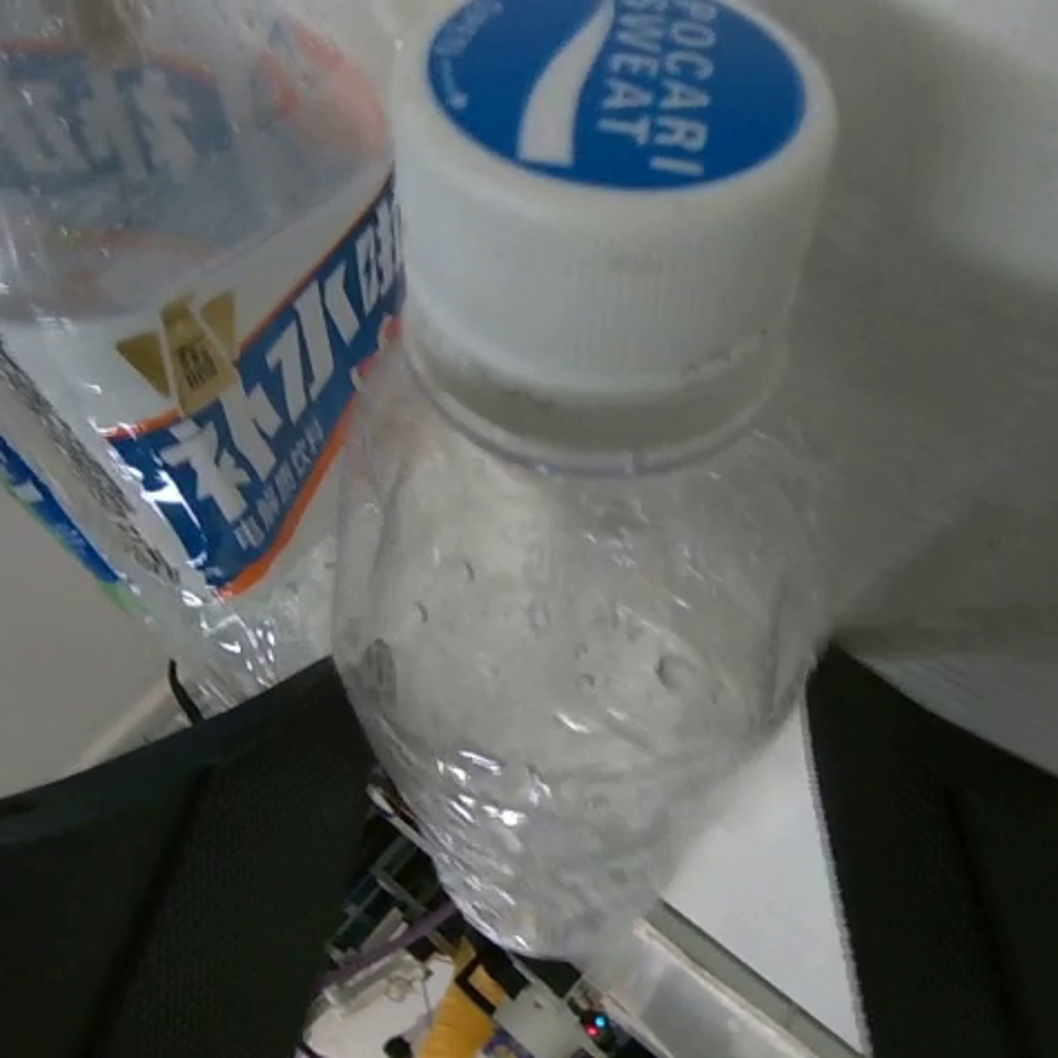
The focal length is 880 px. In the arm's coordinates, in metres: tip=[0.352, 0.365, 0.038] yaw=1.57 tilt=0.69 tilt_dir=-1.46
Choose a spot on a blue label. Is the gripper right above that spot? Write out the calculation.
Blue label: pixel (629, 94)
Where the gripper would land: (596, 645)
Gap right in the image ≈ 0.008 m
Gap up in the image ≈ 0.098 m
Image right, in the arm's axes = (cos(yaw), sin(yaw)) = (cos(1.57), sin(1.57)) = (0.001, 1.000)
Image up, in the arm's axes = (-sin(yaw), cos(yaw)) = (-1.000, 0.001)
Move = gap right × image right + gap up × image up = 0.008 × (0.001, 1.000) + 0.098 × (-1.000, 0.001) = (-0.098, 0.008) m
New position = tip + move = (0.352, 0.365) + (-0.098, 0.008) = (0.254, 0.373) m
Distance to move = √((-0.098)² + 0.008²) = 0.098 m
Lined up (within 0.02 m)? 0.098 ≥ 0.02, so no
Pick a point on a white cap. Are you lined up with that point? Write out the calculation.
White cap: pixel (615, 161)
Where the gripper would land: (596, 645)
Gap right in the image ≈ 0.012 m
Gap up in the image ≈ 0.097 m
Image right, in the arm's axes = (cos(yaw), sin(yaw)) = (cos(1.57), sin(1.57)) = (0.001, 1.000)
Image up, in the arm's axes = (-sin(yaw), cos(yaw)) = (-1.000, 0.001)
Move = gap right × image right + gap up × image up = 0.012 × (0.001, 1.000) + 0.097 × (-1.000, 0.001) = (-0.097, 0.012) m
New position = tip + move = (0.352, 0.365) + (-0.097, 0.012) = (0.255, 0.377) m
Distance to move = √((-0.097)² + 0.012²) = 0.098 m
Lined up (within 0.02 m)? 0.098 ≥ 0.02, so no
